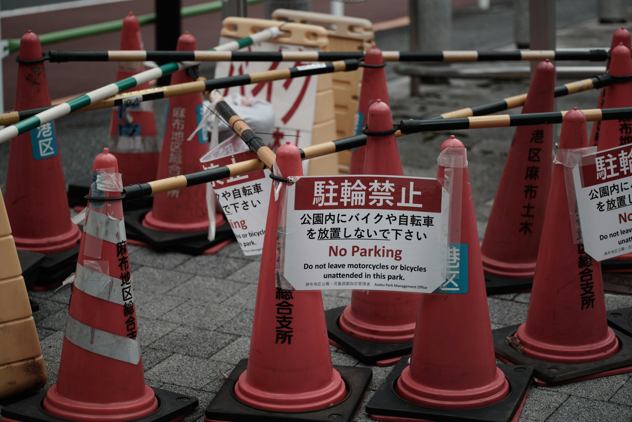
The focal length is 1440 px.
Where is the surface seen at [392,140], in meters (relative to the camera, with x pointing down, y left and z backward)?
(-0.32, -0.35, -6.50)

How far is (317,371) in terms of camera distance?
222 inches

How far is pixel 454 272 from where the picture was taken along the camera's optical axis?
546 centimetres

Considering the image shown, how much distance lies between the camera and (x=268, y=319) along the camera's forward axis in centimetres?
560

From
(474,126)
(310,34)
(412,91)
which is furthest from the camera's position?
(412,91)

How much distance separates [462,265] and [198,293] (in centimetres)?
305

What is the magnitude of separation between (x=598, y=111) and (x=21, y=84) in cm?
350

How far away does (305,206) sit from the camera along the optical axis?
5301mm

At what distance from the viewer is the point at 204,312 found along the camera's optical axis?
7.81 meters

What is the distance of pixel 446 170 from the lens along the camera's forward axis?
5395 millimetres

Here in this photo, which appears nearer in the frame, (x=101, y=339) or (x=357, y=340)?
(x=101, y=339)

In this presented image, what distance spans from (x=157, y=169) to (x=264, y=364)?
15.8 ft

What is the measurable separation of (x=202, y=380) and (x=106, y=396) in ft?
3.52

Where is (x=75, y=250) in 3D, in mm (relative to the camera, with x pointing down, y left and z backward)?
(236, 1453, -8695)

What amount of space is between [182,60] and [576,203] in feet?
11.0

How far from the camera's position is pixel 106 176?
5.22 m

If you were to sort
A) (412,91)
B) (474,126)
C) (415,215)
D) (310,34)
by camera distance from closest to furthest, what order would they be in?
(415,215) < (474,126) < (310,34) < (412,91)

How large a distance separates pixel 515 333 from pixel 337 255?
1.76 metres

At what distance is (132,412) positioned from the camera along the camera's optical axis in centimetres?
545

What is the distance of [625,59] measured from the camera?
8.16 metres

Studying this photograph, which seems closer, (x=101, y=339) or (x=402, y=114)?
(x=101, y=339)

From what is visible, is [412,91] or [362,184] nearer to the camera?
[362,184]

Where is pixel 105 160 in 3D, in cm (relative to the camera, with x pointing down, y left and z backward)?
(-18, 76, -519)
